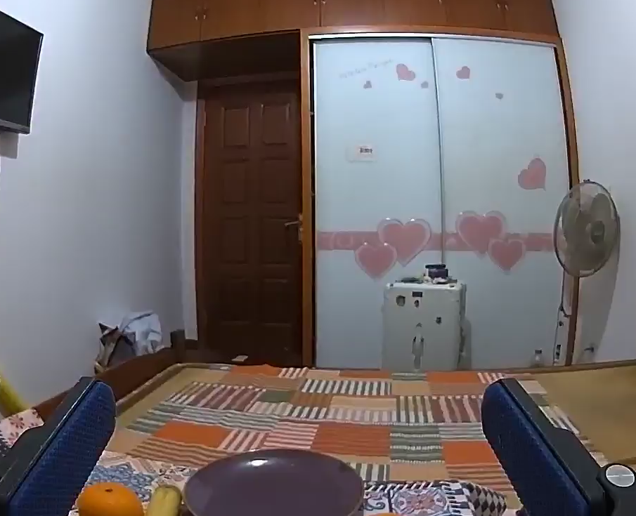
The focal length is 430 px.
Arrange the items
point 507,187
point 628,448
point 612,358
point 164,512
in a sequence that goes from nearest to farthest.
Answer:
point 164,512
point 628,448
point 612,358
point 507,187

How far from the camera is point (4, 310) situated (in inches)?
53.88

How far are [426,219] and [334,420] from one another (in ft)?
4.856

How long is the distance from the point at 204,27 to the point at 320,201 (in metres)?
1.352

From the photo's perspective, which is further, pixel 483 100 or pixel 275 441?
pixel 483 100

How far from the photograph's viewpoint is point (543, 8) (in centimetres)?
213.4

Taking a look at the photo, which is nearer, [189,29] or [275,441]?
[275,441]

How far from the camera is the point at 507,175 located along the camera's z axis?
7.340 feet

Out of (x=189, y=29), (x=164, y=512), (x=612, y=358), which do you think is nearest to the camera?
(x=164, y=512)

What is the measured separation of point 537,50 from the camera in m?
2.167

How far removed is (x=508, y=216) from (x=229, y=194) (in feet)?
6.258

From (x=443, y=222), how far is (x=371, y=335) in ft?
2.414

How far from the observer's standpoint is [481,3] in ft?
7.175

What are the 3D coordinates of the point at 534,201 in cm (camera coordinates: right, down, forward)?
(121.6, -31.6, 221.6)

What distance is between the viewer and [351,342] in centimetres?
239.9

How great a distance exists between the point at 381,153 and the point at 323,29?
831mm

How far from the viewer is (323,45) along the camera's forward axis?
7.767ft

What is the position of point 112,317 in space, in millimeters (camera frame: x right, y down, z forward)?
(-1127, 328, 2194)

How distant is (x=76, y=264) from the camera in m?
1.867

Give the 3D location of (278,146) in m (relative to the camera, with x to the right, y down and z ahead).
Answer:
(-0.276, -0.795, 3.020)

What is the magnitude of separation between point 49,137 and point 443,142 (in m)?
2.011

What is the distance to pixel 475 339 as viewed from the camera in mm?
2282

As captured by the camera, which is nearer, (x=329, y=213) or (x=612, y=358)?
(x=612, y=358)
